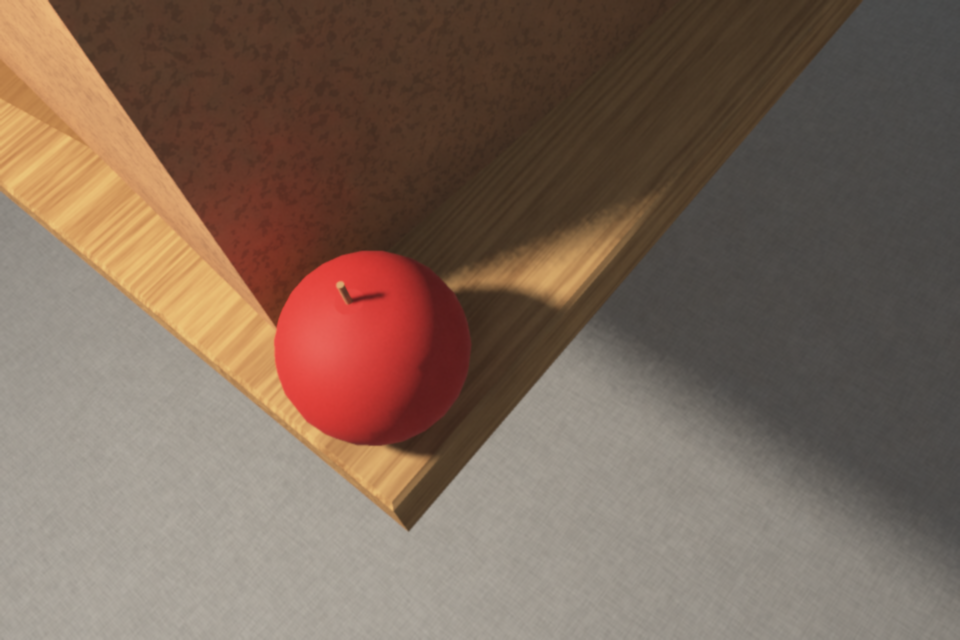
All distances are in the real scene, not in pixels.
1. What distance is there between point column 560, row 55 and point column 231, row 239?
Approximately 16.3 centimetres
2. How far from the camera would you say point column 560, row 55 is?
Approximately 38.3 centimetres
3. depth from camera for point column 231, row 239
Approximately 31.0 centimetres
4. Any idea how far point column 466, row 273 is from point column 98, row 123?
Approximately 14.8 centimetres
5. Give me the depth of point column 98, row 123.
Approximately 32.8 centimetres
